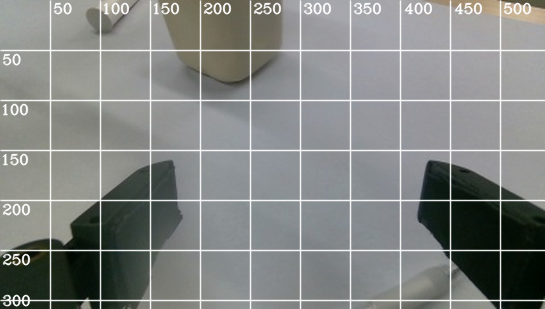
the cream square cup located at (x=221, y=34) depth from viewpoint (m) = 0.20
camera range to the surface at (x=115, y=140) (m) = 0.21
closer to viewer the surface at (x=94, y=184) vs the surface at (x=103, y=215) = surface at (x=103, y=215)
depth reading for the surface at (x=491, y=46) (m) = 0.27
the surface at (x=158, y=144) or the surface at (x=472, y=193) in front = surface at (x=472, y=193)
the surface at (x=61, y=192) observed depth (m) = 0.18
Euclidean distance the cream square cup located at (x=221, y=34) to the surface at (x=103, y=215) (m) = 0.17
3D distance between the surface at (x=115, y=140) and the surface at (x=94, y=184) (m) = 0.04
